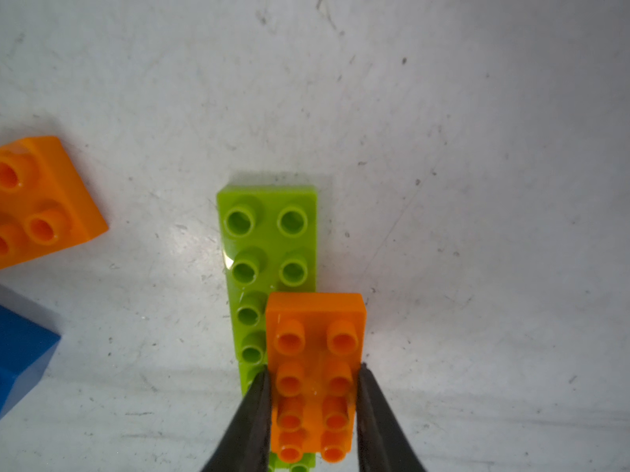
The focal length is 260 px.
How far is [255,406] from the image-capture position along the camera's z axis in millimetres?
74

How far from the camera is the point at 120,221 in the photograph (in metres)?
0.094

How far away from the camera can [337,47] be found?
0.255 feet

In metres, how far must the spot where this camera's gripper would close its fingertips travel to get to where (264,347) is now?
0.023

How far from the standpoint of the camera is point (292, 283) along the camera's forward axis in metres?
0.088

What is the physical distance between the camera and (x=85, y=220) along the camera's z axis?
0.286 ft

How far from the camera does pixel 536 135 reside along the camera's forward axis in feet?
0.287

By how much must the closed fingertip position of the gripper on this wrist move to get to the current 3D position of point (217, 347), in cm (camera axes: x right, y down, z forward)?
(-4.3, -0.6, 1.8)

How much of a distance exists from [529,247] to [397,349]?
0.211 ft

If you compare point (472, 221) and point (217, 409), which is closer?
point (472, 221)

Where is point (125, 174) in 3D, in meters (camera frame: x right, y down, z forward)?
(-0.063, -0.019, 0.089)

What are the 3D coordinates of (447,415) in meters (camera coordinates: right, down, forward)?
(0.066, 0.084, 0.131)

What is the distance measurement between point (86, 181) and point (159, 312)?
0.167ft

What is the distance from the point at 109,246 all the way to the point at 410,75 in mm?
117

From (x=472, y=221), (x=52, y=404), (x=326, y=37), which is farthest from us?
(x=52, y=404)

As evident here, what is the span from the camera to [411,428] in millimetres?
134

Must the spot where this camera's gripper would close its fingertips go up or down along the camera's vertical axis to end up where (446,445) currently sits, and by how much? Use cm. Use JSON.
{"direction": "down", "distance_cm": 5.2}

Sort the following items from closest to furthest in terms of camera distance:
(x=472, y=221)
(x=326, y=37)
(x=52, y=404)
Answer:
(x=326, y=37) → (x=472, y=221) → (x=52, y=404)

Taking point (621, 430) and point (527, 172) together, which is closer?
point (527, 172)

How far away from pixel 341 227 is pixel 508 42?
72 mm

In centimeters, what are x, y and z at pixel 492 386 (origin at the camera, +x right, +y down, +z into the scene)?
(8.4, 6.7, 12.5)

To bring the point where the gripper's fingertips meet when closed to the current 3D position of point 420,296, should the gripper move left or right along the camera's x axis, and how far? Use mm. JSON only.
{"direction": "right", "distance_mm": 42}

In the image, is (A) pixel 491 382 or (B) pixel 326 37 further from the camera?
(A) pixel 491 382

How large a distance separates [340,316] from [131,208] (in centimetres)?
7.9

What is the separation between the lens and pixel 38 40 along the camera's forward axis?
75 mm

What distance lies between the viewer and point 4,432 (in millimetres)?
128

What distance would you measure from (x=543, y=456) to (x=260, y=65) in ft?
0.733
